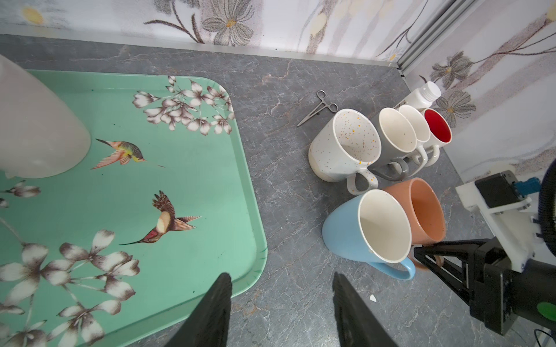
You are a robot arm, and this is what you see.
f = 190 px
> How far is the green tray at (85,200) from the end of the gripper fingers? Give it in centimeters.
25.7 centimetres
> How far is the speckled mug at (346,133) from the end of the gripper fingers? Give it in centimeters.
30.0 centimetres
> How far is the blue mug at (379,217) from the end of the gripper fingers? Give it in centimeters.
22.3 centimetres
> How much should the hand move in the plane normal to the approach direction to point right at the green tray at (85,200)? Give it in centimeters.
22.3 centimetres to the left, 3.8 centimetres down
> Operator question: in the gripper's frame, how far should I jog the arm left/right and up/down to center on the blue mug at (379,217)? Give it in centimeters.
13.6 centimetres to the right, 8.8 centimetres down
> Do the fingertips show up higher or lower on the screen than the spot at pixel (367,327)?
higher
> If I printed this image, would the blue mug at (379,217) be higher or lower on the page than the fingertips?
higher
